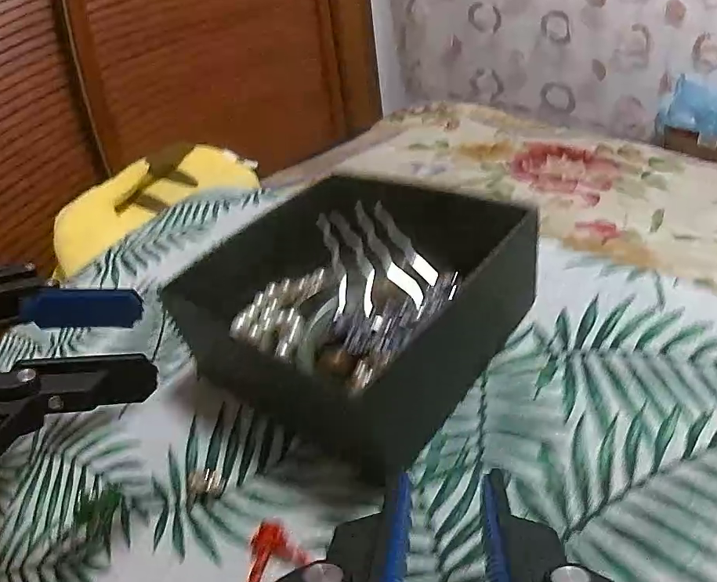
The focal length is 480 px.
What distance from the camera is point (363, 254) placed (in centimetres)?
23.3

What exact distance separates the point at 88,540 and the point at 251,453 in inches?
3.60

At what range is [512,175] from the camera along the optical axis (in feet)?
3.414

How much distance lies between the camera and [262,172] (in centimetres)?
122.1

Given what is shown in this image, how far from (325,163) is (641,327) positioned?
97.1 centimetres

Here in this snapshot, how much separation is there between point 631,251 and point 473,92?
5.165 feet

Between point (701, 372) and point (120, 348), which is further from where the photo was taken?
point (120, 348)

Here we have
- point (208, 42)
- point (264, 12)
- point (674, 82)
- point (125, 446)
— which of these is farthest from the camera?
point (674, 82)

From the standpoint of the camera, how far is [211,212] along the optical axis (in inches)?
16.56

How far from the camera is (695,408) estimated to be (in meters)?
0.162

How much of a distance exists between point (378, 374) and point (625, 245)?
0.759m

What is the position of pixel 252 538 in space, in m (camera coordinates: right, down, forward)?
(-0.043, 0.091, 0.163)

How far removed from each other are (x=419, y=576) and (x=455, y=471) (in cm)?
4.4

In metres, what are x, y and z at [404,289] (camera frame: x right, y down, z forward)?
(0.020, -0.001, 0.214)

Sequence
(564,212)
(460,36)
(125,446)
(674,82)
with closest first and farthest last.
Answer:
(125,446) → (564,212) → (674,82) → (460,36)

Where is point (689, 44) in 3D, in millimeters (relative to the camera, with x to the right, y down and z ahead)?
(1187, -1025, 1361)

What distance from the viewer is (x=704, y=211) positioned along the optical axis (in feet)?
2.715

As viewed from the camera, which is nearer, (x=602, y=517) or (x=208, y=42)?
(x=602, y=517)

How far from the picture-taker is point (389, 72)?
7.283 feet

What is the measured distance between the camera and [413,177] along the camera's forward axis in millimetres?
1066

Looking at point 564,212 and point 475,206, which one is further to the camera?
point 564,212

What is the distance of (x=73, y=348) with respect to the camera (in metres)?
0.300

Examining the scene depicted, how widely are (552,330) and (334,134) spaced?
4.174ft
